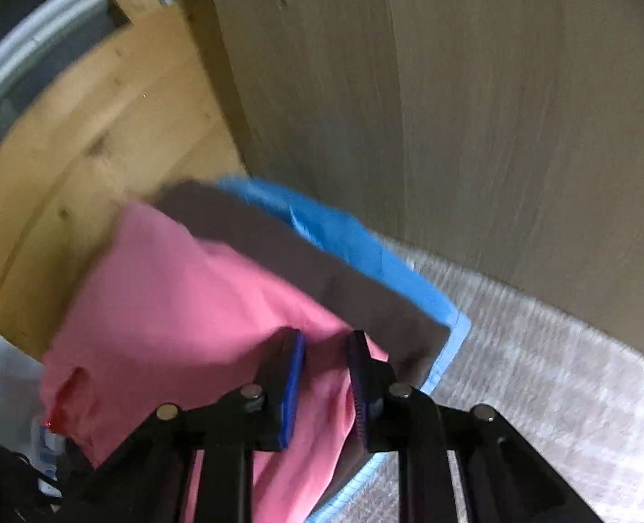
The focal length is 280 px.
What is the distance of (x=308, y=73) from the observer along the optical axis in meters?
0.17

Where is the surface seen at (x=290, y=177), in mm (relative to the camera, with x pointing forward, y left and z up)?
(276, 32, 85)

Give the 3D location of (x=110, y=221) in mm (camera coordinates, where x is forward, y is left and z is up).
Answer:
(255, 244, 46)

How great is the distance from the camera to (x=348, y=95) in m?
0.17

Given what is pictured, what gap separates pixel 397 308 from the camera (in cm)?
14.9

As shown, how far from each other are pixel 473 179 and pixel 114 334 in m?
0.23

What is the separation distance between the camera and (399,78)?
13.8cm

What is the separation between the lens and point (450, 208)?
0.18 m

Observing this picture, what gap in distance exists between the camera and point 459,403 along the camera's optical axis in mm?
162

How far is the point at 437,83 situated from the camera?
0.411ft

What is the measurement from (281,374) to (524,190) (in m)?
0.16

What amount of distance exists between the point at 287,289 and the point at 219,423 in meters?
0.08

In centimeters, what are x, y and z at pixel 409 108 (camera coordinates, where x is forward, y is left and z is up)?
(14.9, -5.3, 9.4)

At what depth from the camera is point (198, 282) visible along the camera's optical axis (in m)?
0.13

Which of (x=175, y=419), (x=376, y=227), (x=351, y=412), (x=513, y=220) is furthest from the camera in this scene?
(x=376, y=227)

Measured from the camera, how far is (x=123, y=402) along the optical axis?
0.10 m

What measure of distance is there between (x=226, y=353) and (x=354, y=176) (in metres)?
0.17

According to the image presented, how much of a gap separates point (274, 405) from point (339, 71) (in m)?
0.19

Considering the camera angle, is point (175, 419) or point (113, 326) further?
point (113, 326)

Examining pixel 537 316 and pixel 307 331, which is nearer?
pixel 307 331

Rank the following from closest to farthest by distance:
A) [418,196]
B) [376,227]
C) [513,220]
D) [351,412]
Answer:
1. [351,412]
2. [513,220]
3. [418,196]
4. [376,227]

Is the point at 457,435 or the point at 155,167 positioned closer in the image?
the point at 457,435

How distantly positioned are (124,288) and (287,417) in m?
0.12
